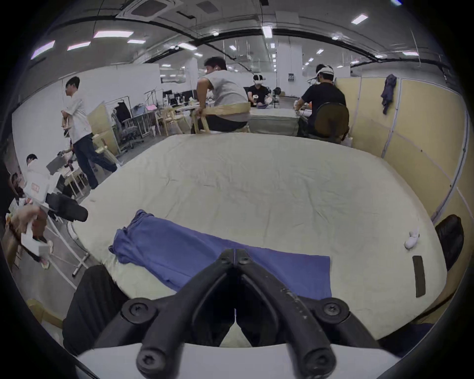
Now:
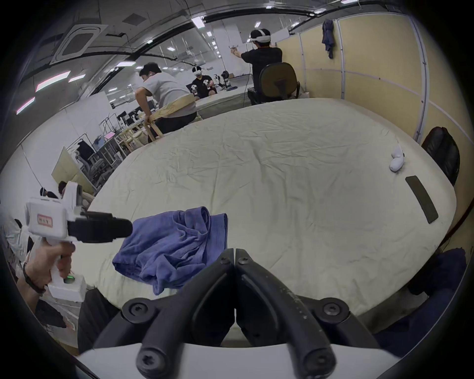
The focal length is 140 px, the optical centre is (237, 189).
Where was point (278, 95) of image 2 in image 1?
[327, 134]
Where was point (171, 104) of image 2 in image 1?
[228, 106]
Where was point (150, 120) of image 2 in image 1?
[202, 113]
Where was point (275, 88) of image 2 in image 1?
[327, 127]
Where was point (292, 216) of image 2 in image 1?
[329, 265]
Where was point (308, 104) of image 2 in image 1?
[355, 157]
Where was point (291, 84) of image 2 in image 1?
[342, 127]
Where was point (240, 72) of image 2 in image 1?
[292, 93]
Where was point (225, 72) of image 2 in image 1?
[278, 88]
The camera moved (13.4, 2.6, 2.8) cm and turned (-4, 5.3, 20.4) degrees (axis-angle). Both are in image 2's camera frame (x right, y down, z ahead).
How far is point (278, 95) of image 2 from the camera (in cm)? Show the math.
Same point in image 1: (327, 134)
Lens distortion: too large to triangulate
Depth by eye ~ 118.8 cm
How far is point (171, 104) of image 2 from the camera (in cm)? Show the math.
Same point in image 1: (228, 106)
Lens distortion: too large to triangulate
Depth by eye ~ 95.9 cm
